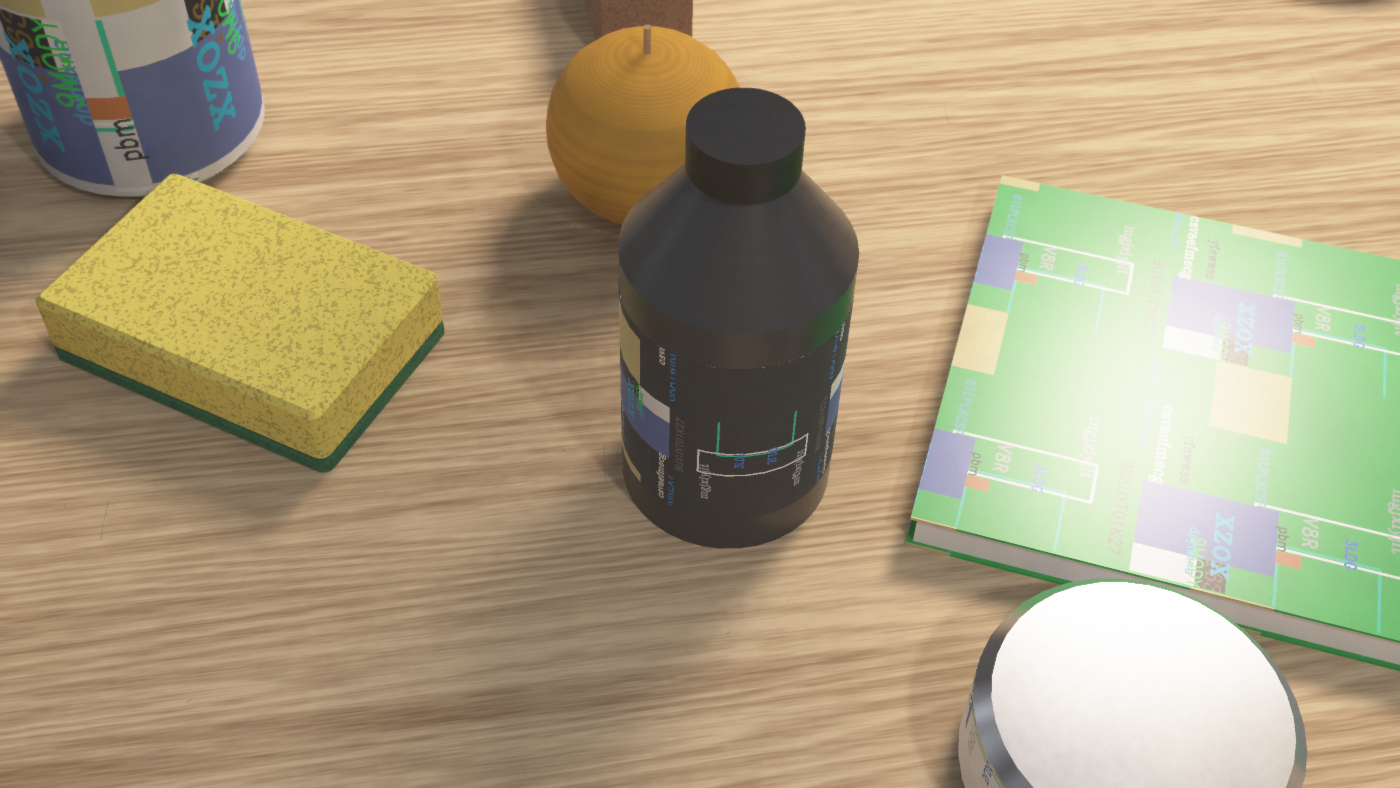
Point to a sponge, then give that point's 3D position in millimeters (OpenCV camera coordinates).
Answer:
[246, 320], at (-141, -23, 496)

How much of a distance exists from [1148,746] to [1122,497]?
0.098 metres

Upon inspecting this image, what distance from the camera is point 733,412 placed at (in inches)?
16.94

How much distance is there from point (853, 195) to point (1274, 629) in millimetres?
217

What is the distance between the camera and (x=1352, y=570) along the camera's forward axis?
46.2 cm

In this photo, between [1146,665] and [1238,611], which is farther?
[1238,611]

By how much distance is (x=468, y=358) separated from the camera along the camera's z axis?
0.526 metres

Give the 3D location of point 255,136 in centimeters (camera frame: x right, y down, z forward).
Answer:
(-16.4, -9.5, 58.6)

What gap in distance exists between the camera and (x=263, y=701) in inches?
17.36

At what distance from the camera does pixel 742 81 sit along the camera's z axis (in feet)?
2.051

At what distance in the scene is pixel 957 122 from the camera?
61.2 cm

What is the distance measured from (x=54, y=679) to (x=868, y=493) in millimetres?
243

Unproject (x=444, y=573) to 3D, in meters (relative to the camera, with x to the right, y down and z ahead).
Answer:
(-0.076, 0.053, 0.470)

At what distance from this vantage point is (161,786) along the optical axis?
424mm

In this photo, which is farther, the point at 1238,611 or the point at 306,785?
the point at 1238,611

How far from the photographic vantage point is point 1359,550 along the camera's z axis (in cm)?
46.7

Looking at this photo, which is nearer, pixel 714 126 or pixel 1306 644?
pixel 714 126

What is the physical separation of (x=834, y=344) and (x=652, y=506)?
8.4 cm
